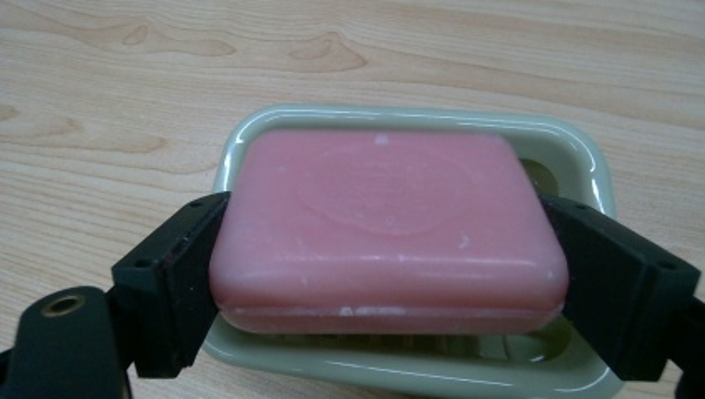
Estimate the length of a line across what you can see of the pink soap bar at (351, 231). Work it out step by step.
True size: about 7.3 cm
Edges: (222, 230), (554, 235)
Size in the image = sqrt((554 - 222)^2 + (235 - 230)^2) = 332 px
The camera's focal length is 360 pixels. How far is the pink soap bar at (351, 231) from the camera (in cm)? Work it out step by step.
Depth = focal length * true size / size in the image = 360 * 7.3 / 332 = 7.9 cm
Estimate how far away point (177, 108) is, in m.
0.172
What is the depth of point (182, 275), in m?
0.069
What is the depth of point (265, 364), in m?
0.097
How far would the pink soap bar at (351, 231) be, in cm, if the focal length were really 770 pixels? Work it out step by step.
Depth = focal length * true size / size in the image = 770 * 7.3 / 332 = 16.9 cm
